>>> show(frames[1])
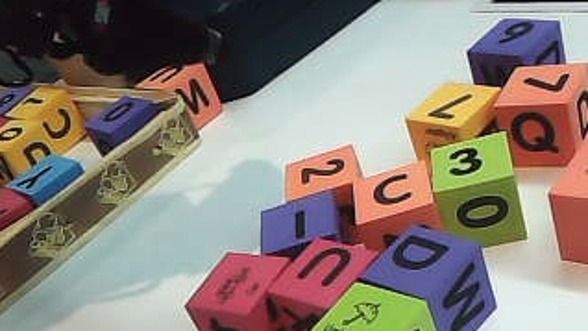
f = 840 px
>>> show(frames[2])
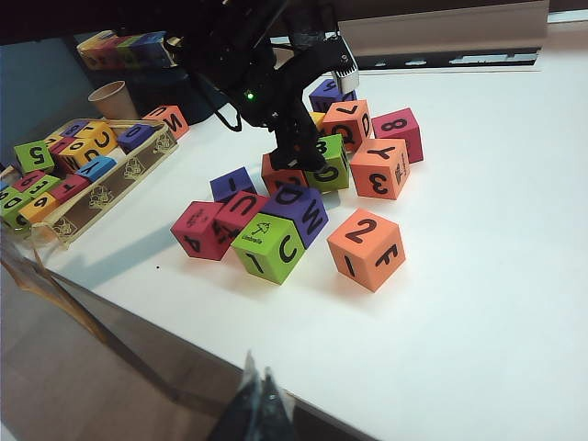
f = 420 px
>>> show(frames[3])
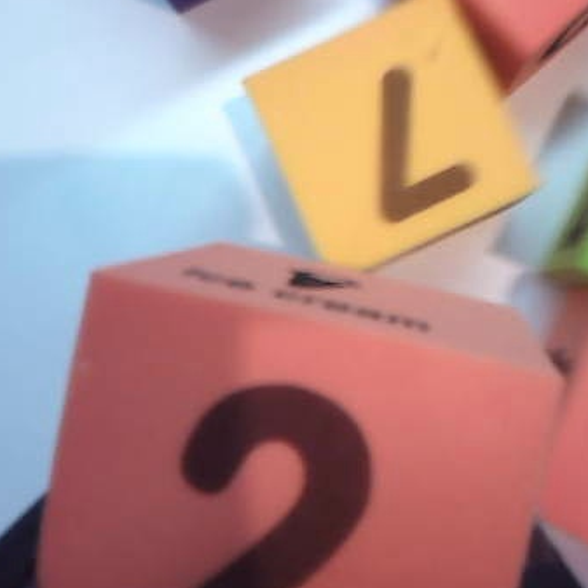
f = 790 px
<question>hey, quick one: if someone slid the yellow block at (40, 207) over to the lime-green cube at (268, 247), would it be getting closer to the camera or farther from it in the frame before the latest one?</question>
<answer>Closer.</answer>
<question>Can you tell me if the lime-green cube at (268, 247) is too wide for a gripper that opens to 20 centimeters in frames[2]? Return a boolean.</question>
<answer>False</answer>
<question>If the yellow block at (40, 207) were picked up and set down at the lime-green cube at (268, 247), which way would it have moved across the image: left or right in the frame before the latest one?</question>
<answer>Right.</answer>
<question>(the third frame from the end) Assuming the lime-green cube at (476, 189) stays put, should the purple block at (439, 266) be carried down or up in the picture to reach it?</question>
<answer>Up.</answer>
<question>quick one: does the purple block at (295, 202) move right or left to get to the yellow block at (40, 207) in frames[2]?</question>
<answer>Left.</answer>
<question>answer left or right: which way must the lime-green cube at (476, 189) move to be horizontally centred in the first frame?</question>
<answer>Left.</answer>
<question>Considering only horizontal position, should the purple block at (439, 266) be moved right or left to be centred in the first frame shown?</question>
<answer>Left.</answer>
